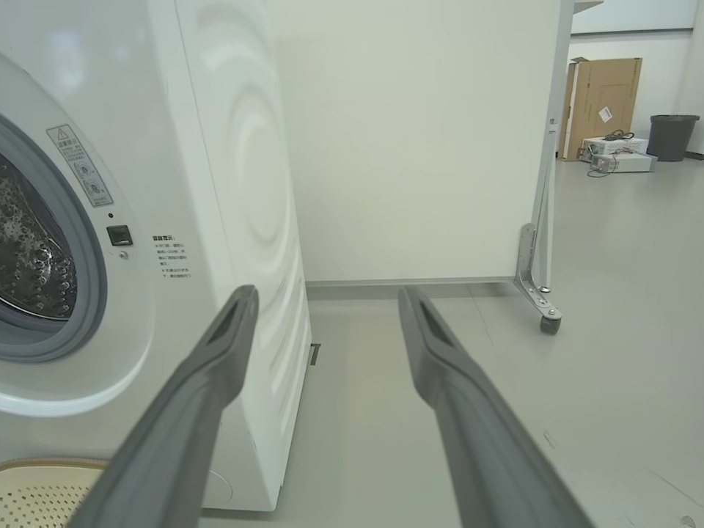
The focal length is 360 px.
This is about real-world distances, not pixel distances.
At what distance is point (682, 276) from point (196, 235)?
4.667ft

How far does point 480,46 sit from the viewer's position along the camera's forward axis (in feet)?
2.83

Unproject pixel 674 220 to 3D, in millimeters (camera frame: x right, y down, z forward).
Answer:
(1348, -181, 1647)

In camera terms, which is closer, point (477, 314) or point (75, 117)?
point (75, 117)

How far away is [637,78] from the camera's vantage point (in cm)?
321.6

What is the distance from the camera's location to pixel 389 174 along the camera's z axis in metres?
0.98

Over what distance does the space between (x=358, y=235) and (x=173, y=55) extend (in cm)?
77.9

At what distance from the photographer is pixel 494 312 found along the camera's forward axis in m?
1.07

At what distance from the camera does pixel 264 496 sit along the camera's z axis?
0.50 meters

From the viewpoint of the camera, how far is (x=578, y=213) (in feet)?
6.25

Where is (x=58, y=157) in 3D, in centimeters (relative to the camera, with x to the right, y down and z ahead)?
(-27.9, -10.3, 32.1)

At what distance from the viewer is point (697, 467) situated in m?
0.57

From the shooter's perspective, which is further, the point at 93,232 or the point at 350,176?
the point at 350,176

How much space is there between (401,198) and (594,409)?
0.63 metres

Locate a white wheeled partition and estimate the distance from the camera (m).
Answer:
(418,147), 0.954 m

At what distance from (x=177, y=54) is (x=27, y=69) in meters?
0.13

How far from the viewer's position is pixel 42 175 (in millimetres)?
329

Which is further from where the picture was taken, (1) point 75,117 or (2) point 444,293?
(2) point 444,293
